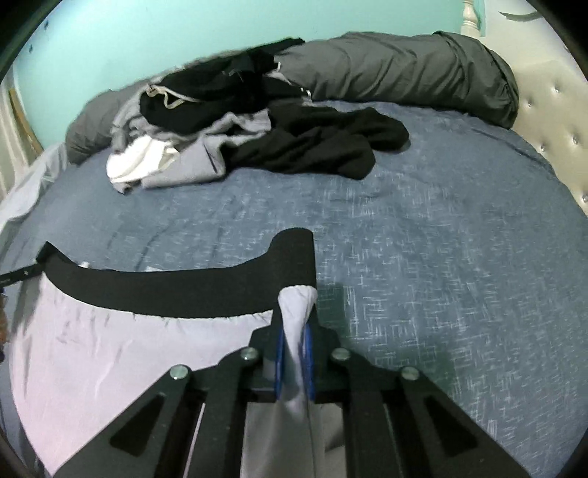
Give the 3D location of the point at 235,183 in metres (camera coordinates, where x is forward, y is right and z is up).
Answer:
(0.222, -0.062, 0.072)

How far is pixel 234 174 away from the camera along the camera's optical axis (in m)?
0.233

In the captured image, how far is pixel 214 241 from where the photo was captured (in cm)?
18.2

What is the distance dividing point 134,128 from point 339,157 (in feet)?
1.172

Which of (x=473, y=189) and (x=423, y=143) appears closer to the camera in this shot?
(x=473, y=189)

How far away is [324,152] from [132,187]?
28.2 cm

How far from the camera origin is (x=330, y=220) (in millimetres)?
174

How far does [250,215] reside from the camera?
0.633 feet

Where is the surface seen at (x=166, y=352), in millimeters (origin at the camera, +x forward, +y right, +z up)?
(124, -86, -67)

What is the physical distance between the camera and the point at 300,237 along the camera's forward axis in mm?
138

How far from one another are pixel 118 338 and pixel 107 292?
0.055m

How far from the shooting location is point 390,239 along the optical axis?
0.511 feet

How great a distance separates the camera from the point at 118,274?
6.49 inches

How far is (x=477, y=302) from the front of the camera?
0.118m

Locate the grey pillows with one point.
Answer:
(404,70)

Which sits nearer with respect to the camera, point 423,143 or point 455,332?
point 455,332

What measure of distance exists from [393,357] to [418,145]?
234mm

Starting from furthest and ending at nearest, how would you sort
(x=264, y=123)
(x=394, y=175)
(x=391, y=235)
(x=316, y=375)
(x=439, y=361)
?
(x=264, y=123)
(x=394, y=175)
(x=391, y=235)
(x=439, y=361)
(x=316, y=375)
